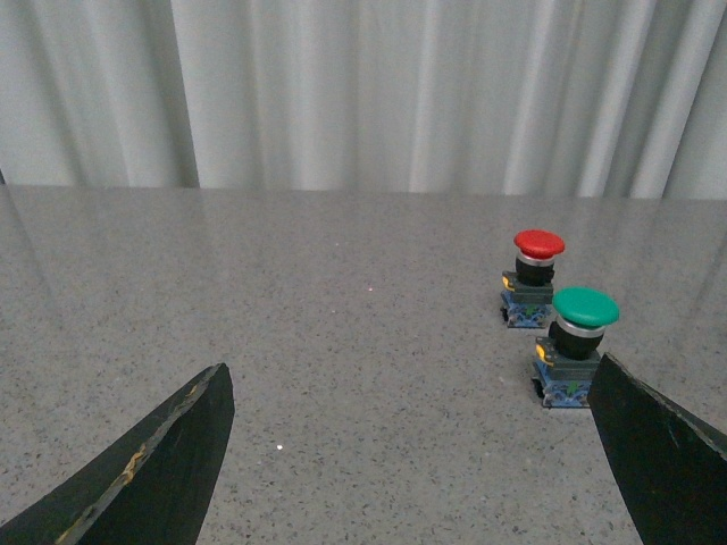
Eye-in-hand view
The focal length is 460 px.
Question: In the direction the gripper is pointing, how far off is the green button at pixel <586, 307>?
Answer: 15.1 cm.

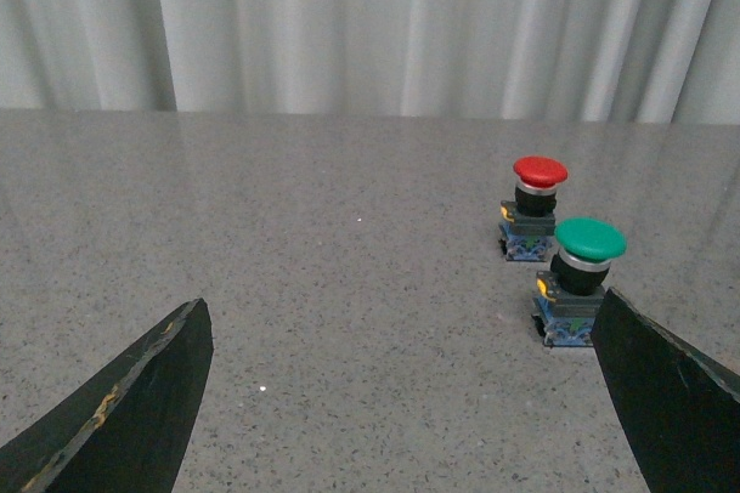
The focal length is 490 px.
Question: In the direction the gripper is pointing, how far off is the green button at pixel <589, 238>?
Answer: 15.1 cm.

